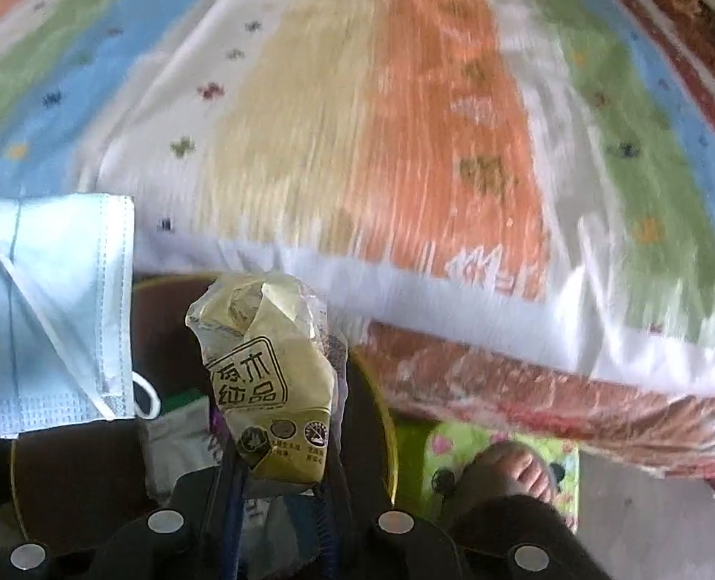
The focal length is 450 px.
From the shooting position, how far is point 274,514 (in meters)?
0.334

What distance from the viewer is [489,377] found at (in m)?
0.300

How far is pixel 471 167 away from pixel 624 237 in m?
0.123

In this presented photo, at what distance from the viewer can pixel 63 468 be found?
259 millimetres

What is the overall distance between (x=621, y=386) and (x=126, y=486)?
1.410 feet

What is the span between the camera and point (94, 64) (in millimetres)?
315

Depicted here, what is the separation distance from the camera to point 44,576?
0.048 metres

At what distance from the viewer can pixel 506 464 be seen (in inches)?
18.06

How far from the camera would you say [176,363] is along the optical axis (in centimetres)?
36.5

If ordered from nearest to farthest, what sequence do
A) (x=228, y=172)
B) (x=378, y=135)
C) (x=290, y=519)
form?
(x=228, y=172) < (x=378, y=135) < (x=290, y=519)

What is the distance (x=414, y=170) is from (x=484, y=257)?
6.8 centimetres

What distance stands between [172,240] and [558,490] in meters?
0.508

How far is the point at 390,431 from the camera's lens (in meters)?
0.248

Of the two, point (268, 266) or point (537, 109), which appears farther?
point (537, 109)

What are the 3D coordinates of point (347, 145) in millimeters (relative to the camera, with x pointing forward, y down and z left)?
(276, -92, 4)

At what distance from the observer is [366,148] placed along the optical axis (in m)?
0.277

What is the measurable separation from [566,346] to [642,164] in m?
0.189

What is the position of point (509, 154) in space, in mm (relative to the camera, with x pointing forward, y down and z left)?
(296, -95, -110)

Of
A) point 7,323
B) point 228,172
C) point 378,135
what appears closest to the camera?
point 7,323

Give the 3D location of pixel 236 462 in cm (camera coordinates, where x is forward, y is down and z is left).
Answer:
(9.6, 4.0, 2.7)

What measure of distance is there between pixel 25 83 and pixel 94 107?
12.7cm

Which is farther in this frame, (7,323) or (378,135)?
(378,135)

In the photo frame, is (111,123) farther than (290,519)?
No
